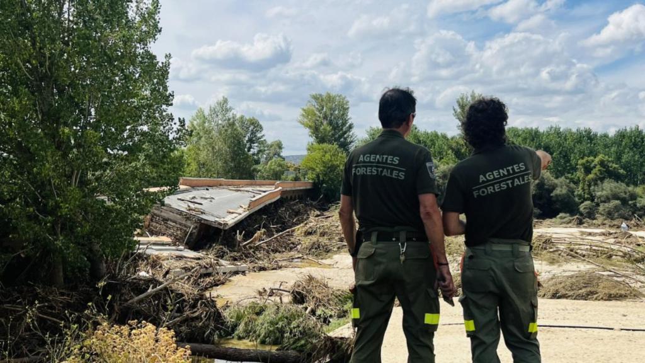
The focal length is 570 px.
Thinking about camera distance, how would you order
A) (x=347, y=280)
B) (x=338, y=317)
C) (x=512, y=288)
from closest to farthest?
(x=512, y=288) < (x=338, y=317) < (x=347, y=280)

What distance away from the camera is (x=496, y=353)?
3.98m

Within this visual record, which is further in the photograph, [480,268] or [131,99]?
[131,99]

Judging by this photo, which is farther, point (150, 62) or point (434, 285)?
point (150, 62)

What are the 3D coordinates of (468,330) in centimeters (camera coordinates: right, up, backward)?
(104, -106, -403)

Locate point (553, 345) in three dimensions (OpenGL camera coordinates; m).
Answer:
(2.50, -1.77, -6.13)

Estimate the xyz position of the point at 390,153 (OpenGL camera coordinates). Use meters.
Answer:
(0.50, 0.21, -4.19)

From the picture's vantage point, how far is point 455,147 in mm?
45719

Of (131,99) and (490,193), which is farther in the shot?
(131,99)

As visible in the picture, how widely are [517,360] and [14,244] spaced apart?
704 centimetres

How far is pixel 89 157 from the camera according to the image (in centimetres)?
816

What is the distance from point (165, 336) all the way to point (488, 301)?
3.14 meters

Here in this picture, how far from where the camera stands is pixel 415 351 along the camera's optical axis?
4.09 m

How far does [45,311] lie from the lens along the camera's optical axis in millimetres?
7684

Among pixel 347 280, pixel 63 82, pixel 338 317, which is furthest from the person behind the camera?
pixel 347 280

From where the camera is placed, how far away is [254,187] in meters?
31.5

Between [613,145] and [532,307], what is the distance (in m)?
50.2

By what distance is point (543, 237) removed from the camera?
51.6 ft

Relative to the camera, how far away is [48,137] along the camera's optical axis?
8.02m

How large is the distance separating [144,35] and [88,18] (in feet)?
3.10

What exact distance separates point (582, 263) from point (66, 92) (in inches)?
466

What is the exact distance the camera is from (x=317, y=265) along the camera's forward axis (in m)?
18.2

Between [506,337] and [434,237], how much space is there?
0.90 metres
